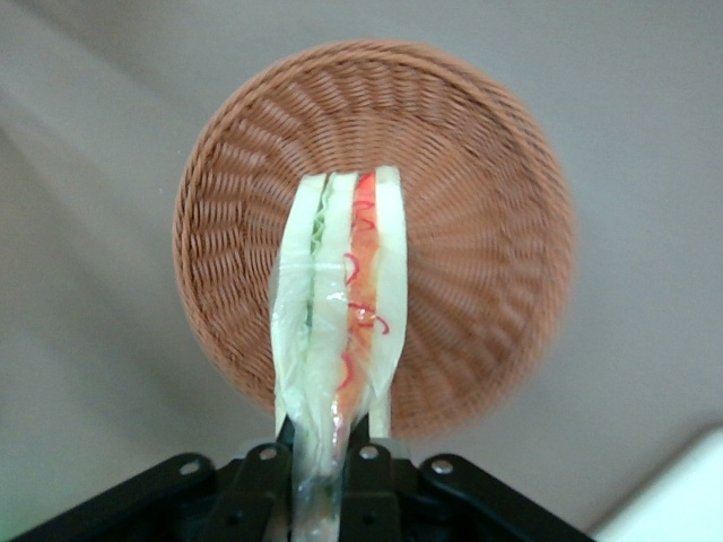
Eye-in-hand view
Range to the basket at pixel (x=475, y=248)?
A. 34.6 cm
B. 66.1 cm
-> A
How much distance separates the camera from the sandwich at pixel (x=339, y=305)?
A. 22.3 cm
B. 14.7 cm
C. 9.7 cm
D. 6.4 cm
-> B
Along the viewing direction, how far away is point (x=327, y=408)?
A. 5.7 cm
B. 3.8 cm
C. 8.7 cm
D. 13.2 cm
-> D
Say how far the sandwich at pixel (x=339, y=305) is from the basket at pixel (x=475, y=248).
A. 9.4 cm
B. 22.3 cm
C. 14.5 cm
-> B
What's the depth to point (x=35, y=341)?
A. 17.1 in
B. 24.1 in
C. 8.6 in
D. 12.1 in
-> A
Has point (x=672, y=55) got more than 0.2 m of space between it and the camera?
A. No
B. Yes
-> B
